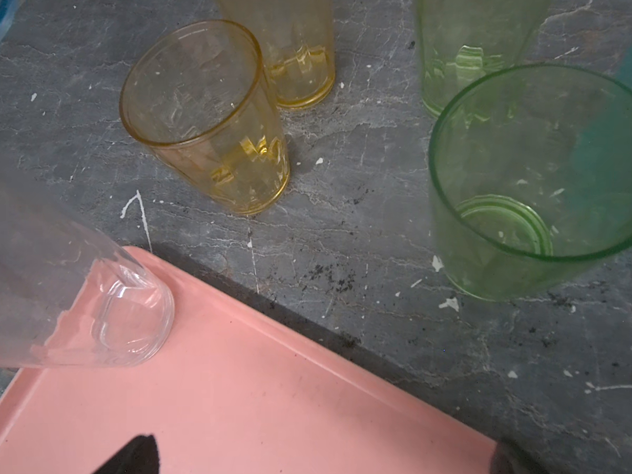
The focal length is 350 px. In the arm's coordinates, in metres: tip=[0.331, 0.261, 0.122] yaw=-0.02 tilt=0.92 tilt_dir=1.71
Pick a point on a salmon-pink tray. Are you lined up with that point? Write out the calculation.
Salmon-pink tray: at (315, 468)
Spot straight below the gripper: (358, 438)
Offset right in the image ≈ -0.024 m
Offset up in the image ≈ -0.014 m
Image right, in the arm's axes = (cos(yaw), sin(yaw)) = (cos(-0.02), sin(-0.02)) = (1.000, -0.020)
Image up, in the arm's axes = (-sin(yaw), cos(yaw)) = (0.020, 1.000)
Move = offset right · image right + offset up · image up = -0.024 · (1.000, -0.020) + (-0.014) · (0.020, 1.000) = (-0.024, -0.014) m
Goal = tip + move = (0.331, 0.261) + (-0.024, -0.014) = (0.307, 0.247) m
Length of the move = √((-0.024)² + (-0.014)²) = 0.028 m
Lined up (within 0.02 m)? 0.028 ≥ 0.02, so no
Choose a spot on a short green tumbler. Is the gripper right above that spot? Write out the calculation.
Short green tumbler: at (536, 223)
Spot straight below the gripper: (358, 438)
Offset right in the image ≈ 0.113 m
Offset up in the image ≈ 0.107 m
Image right, in the arm's axes = (cos(yaw), sin(yaw)) = (cos(-0.02), sin(-0.02)) = (1.000, -0.020)
Image up, in the arm's axes = (-sin(yaw), cos(yaw)) = (0.020, 1.000)
Move = offset right · image right + offset up · image up = 0.113 · (1.000, -0.020) + 0.107 · (0.020, 1.000) = (0.115, 0.105) m
Goal = tip + move = (0.331, 0.261) + (0.115, 0.105) = (0.446, 0.366) m
Length of the move = √(0.115² + 0.105²) = 0.156 m
Lined up (within 0.02 m)? 0.156 ≥ 0.02, so no
